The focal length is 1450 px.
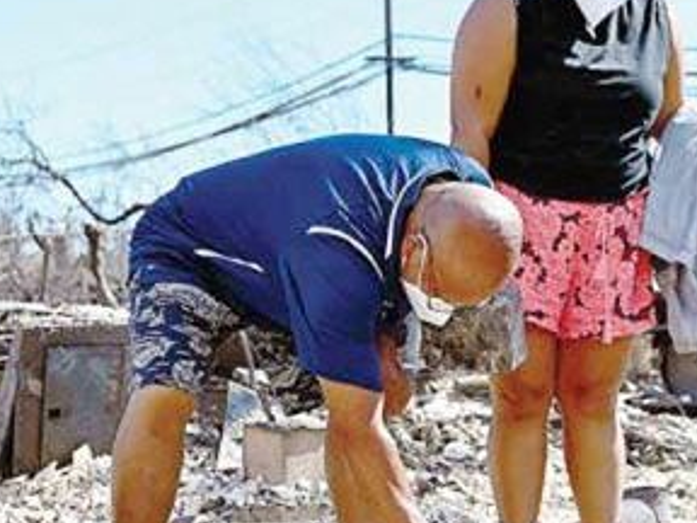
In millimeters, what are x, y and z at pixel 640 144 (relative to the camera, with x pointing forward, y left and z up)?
(3383, -688, 279)

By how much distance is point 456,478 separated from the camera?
5412mm

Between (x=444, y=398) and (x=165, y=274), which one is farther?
(x=444, y=398)

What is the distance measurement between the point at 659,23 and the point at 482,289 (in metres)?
1.13

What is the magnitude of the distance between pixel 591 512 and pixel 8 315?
21.9ft

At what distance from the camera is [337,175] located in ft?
8.97

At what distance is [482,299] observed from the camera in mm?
2671

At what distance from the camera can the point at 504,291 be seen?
311 centimetres

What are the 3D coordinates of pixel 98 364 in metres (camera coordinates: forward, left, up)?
(5.39, 0.89, -0.37)

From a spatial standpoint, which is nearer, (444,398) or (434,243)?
(434,243)

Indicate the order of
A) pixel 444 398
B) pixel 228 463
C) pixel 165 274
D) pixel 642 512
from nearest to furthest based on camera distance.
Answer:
pixel 165 274
pixel 642 512
pixel 228 463
pixel 444 398

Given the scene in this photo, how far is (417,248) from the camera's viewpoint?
8.67 feet

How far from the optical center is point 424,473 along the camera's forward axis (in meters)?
5.47

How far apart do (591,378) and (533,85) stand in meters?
0.70

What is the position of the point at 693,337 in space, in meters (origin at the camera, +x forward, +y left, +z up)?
(3.47, -0.84, -0.19)

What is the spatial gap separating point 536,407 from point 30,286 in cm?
2403

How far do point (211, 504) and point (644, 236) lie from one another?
1.79 metres

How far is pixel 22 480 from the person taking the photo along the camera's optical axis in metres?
5.11

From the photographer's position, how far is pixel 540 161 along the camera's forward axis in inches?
128

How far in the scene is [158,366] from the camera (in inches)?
117

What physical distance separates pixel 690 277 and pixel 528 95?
2.11 ft

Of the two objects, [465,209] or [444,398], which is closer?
[465,209]

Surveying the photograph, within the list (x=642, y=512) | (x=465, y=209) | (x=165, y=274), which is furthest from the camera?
(x=642, y=512)
